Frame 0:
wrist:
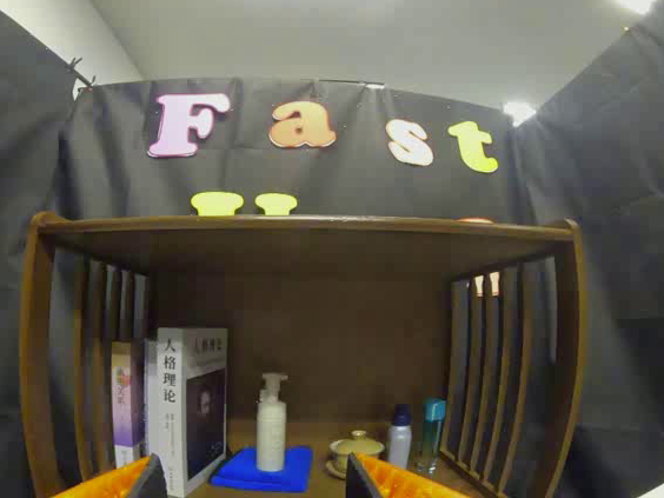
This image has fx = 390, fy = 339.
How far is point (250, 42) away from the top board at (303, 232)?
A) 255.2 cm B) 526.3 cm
A) 255.2 cm
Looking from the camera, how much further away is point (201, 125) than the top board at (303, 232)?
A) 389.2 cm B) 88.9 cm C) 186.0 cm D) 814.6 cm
B) 88.9 cm
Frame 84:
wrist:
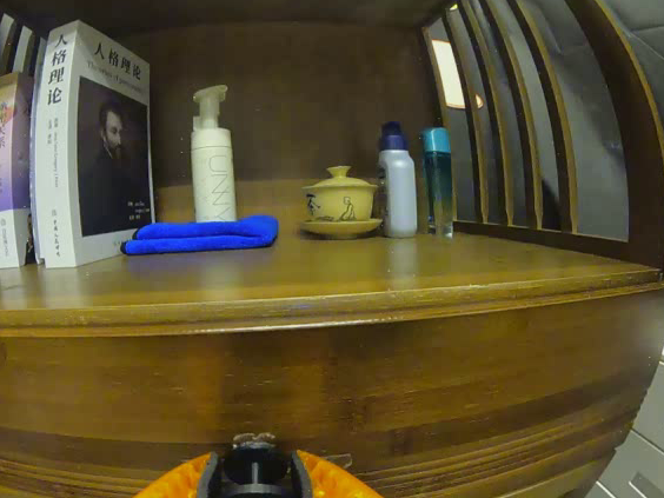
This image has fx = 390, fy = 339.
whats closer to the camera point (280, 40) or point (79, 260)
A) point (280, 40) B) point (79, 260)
B) point (79, 260)
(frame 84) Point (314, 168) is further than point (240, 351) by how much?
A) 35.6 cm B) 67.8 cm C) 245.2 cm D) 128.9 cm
A) 35.6 cm
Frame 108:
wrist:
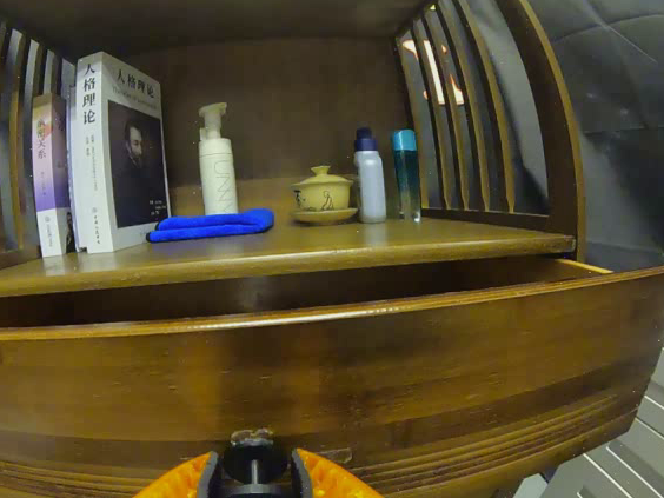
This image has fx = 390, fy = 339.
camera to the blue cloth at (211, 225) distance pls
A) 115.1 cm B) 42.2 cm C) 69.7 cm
B) 42.2 cm
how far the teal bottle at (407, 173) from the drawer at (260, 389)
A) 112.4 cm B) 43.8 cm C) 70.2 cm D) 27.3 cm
B) 43.8 cm
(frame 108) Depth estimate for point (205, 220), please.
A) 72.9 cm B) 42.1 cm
B) 42.1 cm
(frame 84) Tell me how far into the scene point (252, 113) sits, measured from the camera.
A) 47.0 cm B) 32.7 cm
A) 47.0 cm
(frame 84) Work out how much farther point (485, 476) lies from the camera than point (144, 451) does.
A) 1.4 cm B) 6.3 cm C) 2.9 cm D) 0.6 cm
C) 2.9 cm
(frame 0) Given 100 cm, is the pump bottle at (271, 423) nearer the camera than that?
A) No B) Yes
B) Yes
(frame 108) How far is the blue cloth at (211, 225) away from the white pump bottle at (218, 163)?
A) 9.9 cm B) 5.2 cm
A) 9.9 cm
